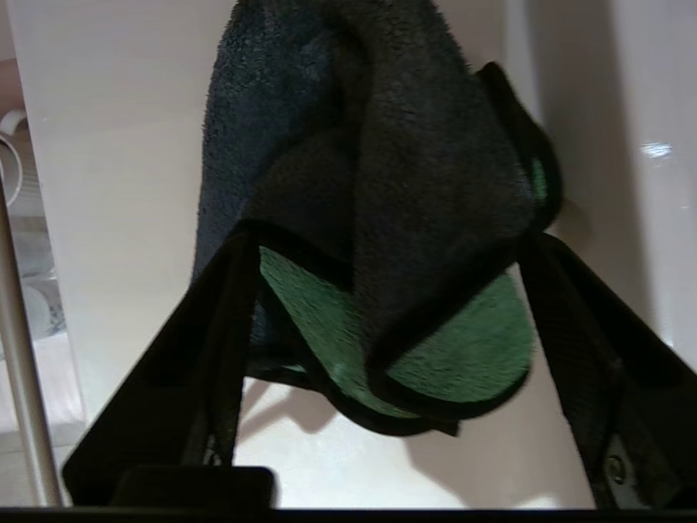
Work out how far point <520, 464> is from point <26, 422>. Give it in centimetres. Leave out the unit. 24.3
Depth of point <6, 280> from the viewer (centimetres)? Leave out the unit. 23.2
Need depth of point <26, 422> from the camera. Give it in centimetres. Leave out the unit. 23.3
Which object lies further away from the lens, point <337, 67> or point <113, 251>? point <113, 251>
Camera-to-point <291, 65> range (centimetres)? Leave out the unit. 16.2
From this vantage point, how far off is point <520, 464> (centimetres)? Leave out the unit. 21.2
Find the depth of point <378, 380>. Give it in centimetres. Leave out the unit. 16.1
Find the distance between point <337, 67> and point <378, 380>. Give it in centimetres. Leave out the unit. 10.7
